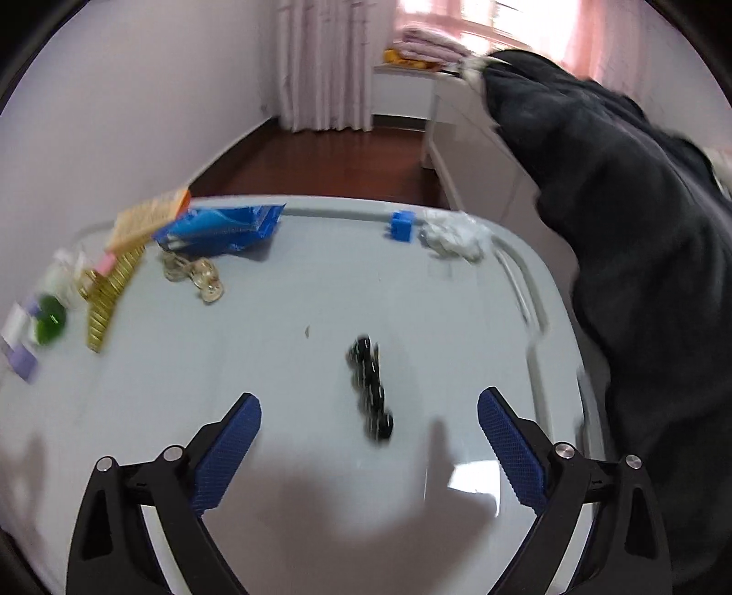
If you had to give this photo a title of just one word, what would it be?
Clutter
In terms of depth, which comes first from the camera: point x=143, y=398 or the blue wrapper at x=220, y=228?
point x=143, y=398
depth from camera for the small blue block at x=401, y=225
214 mm
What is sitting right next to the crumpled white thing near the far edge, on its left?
a small blue block
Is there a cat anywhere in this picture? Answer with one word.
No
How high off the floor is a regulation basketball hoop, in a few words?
10 feet (about 3.05 m)
